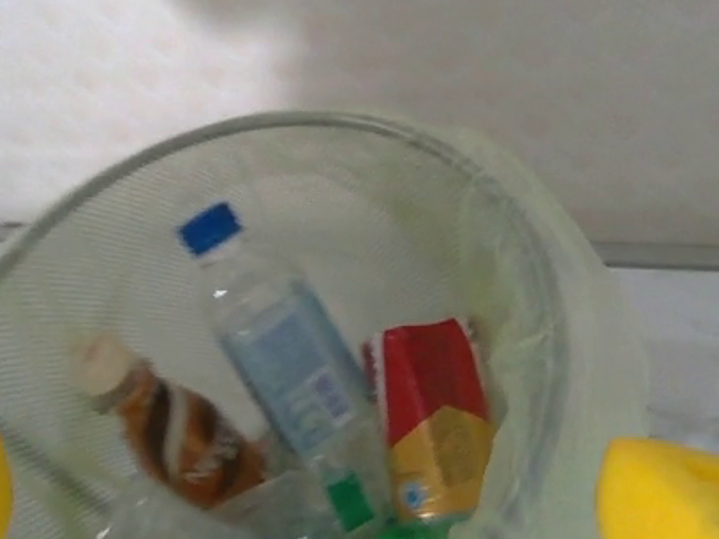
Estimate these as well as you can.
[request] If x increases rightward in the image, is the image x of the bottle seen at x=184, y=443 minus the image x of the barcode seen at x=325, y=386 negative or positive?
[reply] Negative
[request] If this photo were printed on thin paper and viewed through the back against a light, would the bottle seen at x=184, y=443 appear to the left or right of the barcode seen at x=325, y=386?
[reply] Right
